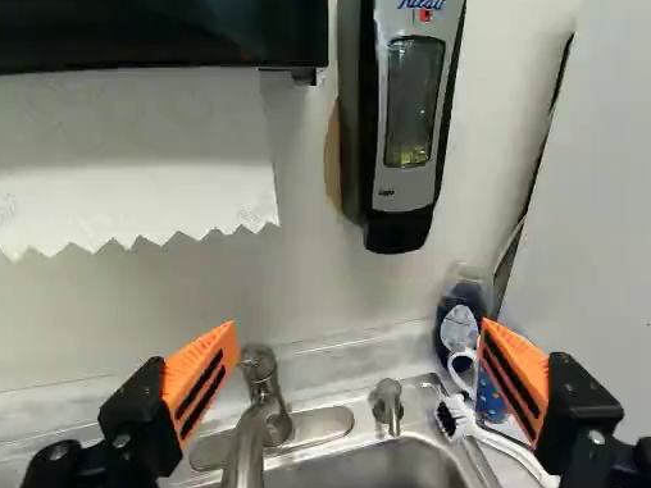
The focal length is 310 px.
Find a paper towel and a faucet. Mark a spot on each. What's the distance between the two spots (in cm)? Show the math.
Paper towel: pixel (82, 158), depth ≈ 19.3 cm
Faucet: pixel (387, 407), depth ≈ 51.8 cm
Offset in the image plane ≈ 39.5 cm
Depth offset = 51.8 − 19.3 = 32.5 cm
Total distance = √(offset in the image plane² + depth offset²) = √(39.5² + 32.5²) = 51.2 cm
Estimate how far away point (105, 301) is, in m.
0.430
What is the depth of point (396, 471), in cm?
52.3
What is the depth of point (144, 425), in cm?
10.7
